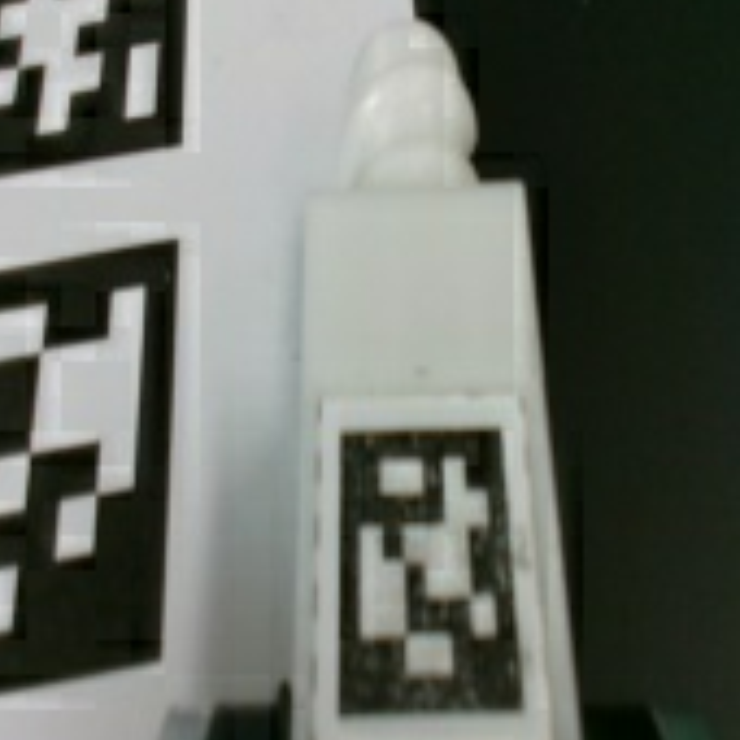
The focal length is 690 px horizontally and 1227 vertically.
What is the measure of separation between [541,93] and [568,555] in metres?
0.058

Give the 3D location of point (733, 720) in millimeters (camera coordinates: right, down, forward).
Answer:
(53, 29, 100)

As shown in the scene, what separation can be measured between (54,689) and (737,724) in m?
0.102

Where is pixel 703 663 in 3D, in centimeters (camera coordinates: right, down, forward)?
(5.0, 2.5, 10.3)

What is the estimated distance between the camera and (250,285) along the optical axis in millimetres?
129

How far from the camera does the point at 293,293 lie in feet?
0.418

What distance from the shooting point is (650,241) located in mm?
127

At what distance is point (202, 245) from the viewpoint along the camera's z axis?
13.2 centimetres

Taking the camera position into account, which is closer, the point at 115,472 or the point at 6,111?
the point at 115,472

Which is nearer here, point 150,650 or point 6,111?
point 150,650

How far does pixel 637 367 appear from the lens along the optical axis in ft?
0.391

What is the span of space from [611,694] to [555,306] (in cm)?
4.0

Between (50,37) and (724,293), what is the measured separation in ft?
0.461

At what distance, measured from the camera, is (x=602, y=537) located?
0.110 metres

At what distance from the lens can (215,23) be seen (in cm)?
15.1

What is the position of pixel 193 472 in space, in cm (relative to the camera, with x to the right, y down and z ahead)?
(-3.0, 1.0, 11.7)

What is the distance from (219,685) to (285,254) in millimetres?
48

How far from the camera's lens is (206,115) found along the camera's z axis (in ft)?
0.469

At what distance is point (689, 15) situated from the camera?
14.5cm

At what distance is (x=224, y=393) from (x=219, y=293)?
13 millimetres

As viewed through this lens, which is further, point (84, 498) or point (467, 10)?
point (467, 10)
